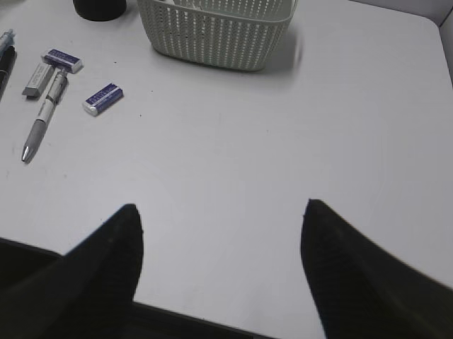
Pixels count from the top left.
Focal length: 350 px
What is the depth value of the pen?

Approximately 405 millimeters.

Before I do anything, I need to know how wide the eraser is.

About 22 millimeters across.

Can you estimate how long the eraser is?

I'd guess 50 millimeters.

